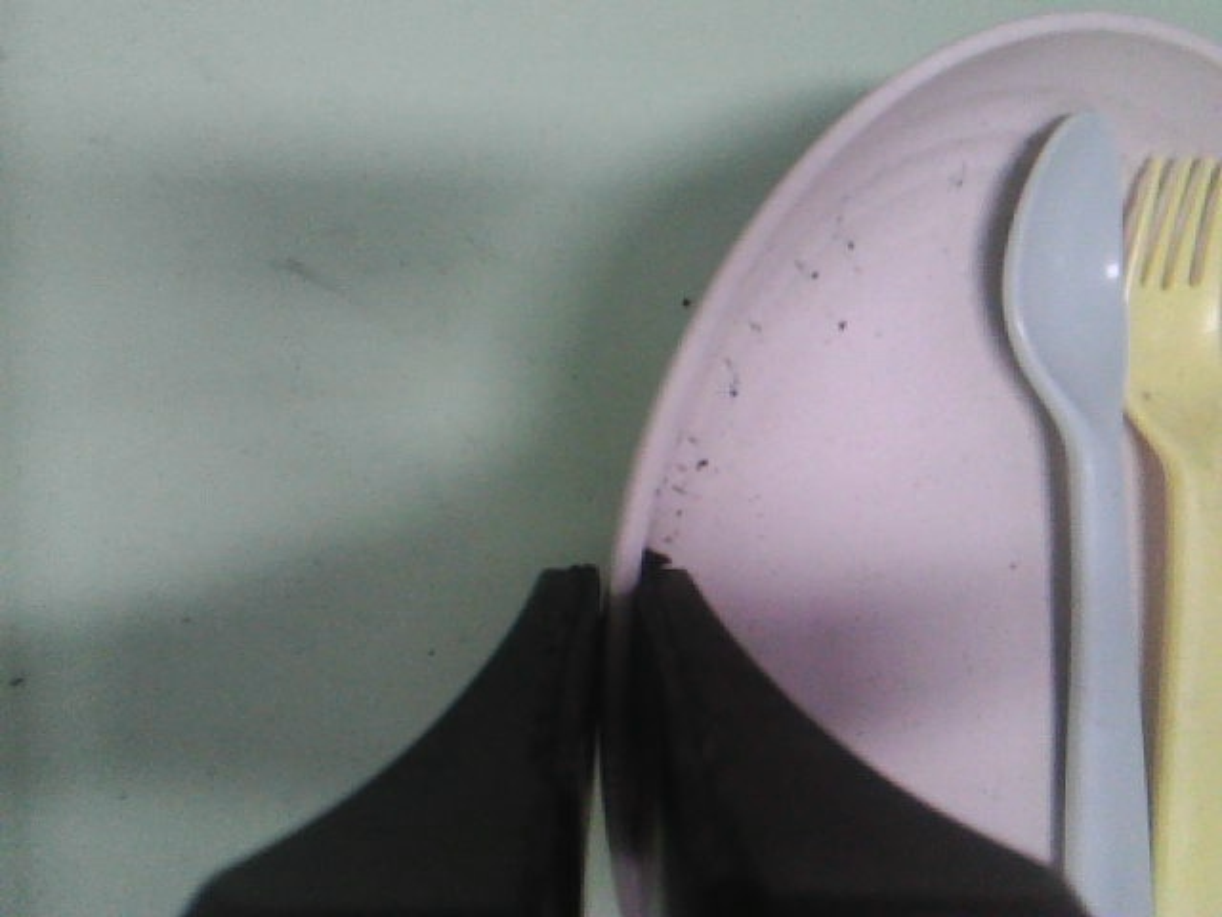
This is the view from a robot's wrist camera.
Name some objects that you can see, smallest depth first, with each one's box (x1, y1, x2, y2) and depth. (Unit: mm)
light blue spoon: [1002, 113, 1153, 917], 185 mm
yellow fork: [1127, 159, 1222, 917], 195 mm

